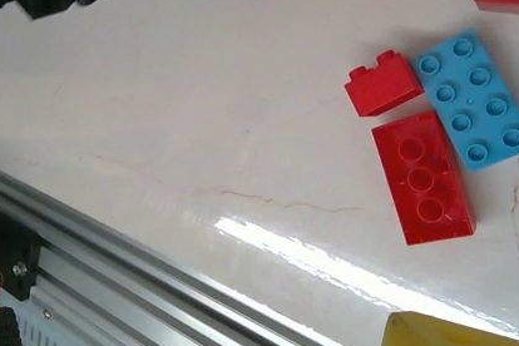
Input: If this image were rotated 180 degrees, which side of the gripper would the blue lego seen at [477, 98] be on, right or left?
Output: left
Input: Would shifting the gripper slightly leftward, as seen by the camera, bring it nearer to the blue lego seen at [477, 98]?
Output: no
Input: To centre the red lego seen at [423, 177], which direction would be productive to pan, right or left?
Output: right
